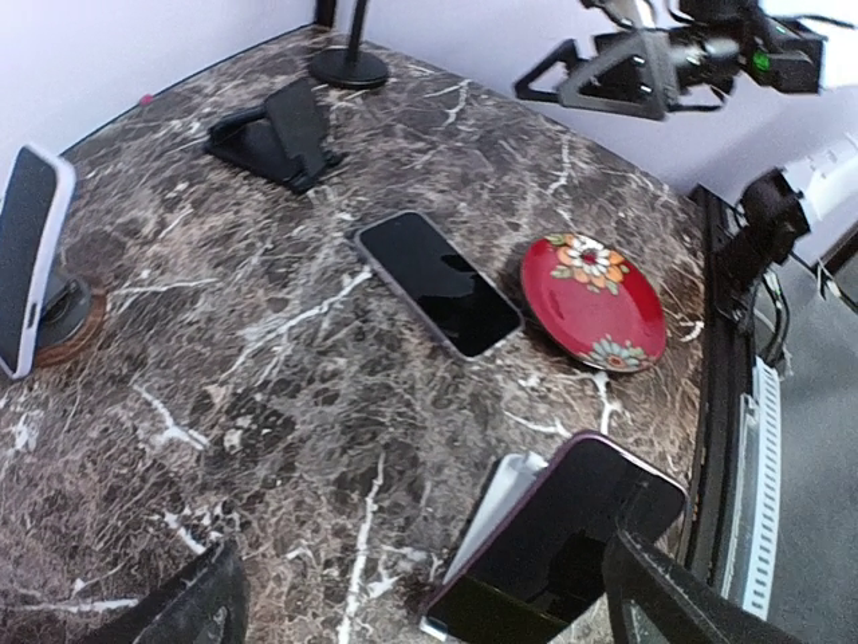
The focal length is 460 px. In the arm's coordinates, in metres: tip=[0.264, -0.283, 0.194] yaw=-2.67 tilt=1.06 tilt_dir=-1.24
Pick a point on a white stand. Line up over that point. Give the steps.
White stand: at (516, 472)
Going straight down, the gripper lands at: (352, 593)
Error right in the image ~ 0.109 m
Error up in the image ~ 0.082 m
Image right, in the arm's axes = (cos(yaw), sin(yaw)) = (cos(-2.67), sin(-2.67)) = (-0.891, -0.454)
Image up, in the arm's axes = (-sin(yaw), cos(yaw)) = (0.454, -0.891)
Move = error right * image right + error up * image up = 0.109 * (-0.891, -0.454) + 0.082 * (0.454, -0.891) = (-0.060, -0.123) m
New position = tip + move = (0.264, -0.283) + (-0.060, -0.123) = (0.204, -0.406) m
Distance to move = sqrt((-0.060)**2 + (-0.123)**2) = 0.137 m
Lined up already (within 0.02 m)? 0.137 >= 0.02, so no
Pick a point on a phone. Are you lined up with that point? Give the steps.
Phone: at (465, 311)
Going straight down, the gripper lands at: (352, 593)
Error right in the image ~ 0.076 m
Error up in the image ~ 0.208 m
Image right, in the arm's axes = (cos(yaw), sin(yaw)) = (cos(-2.67), sin(-2.67)) = (-0.891, -0.454)
Image up, in the arm's axes = (-sin(yaw), cos(yaw)) = (0.454, -0.891)
Move = error right * image right + error up * image up = 0.076 * (-0.891, -0.454) + 0.208 * (0.454, -0.891) = (0.027, -0.220) m
New position = tip + move = (0.264, -0.283) + (0.027, -0.220) = (0.291, -0.503) m
Distance to move = sqrt(0.027**2 + (-0.220)**2) = 0.222 m
Lined up (within 0.02 m)? 0.222 >= 0.02, so no
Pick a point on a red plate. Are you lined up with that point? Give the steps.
Red plate: at (597, 305)
Going straight down, the gripper lands at: (352, 593)
Error right in the image ~ 0.209 m
Error up in the image ~ 0.240 m
Image right, in the arm's axes = (cos(yaw), sin(yaw)) = (cos(-2.67), sin(-2.67)) = (-0.891, -0.454)
Image up, in the arm's axes = (-sin(yaw), cos(yaw)) = (0.454, -0.891)
Move = error right * image right + error up * image up = 0.209 * (-0.891, -0.454) + 0.240 * (0.454, -0.891) = (-0.077, -0.309) m
New position = tip + move = (0.264, -0.283) + (-0.077, -0.309) = (0.187, -0.592) m
Distance to move = sqrt((-0.077)**2 + (-0.309)**2) = 0.318 m
Lined up (within 0.02 m)? 0.318 >= 0.02, so no
